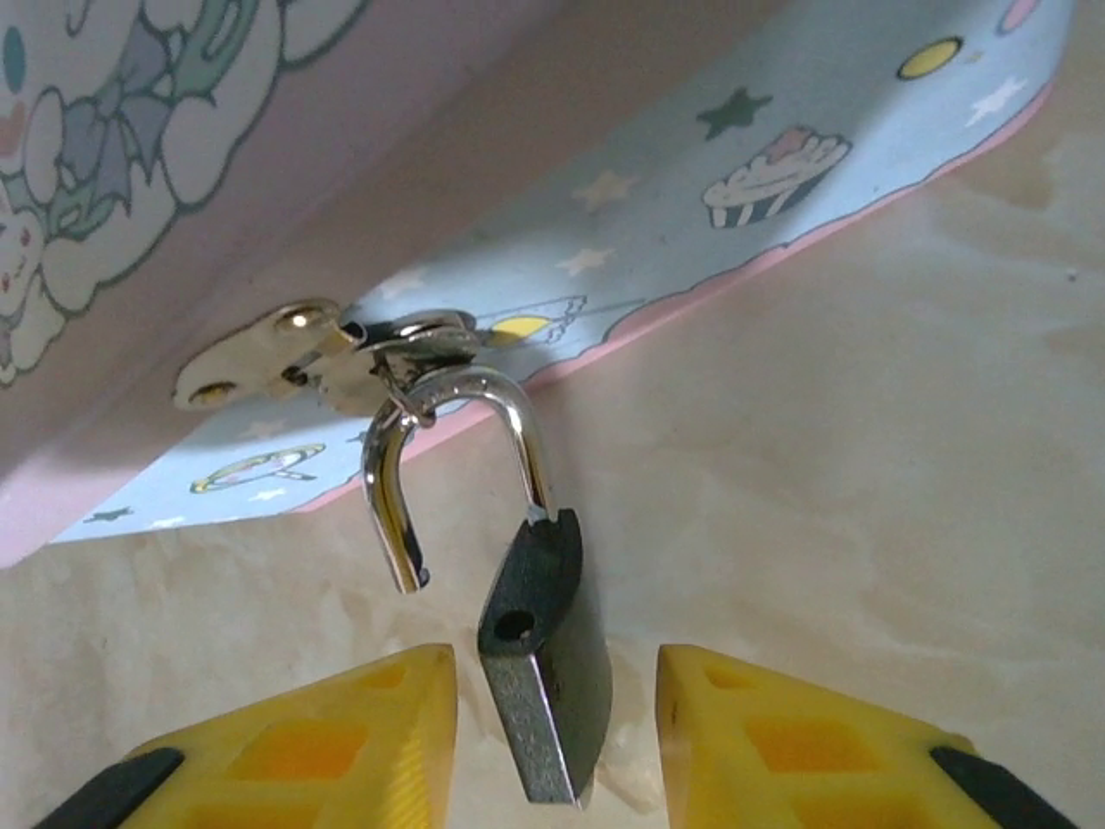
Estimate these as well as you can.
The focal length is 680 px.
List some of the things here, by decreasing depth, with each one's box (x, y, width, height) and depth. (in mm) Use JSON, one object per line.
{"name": "silver metal padlock", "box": [363, 364, 250, 441], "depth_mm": 85}
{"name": "pink and blue box", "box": [0, 0, 1074, 565], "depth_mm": 61}

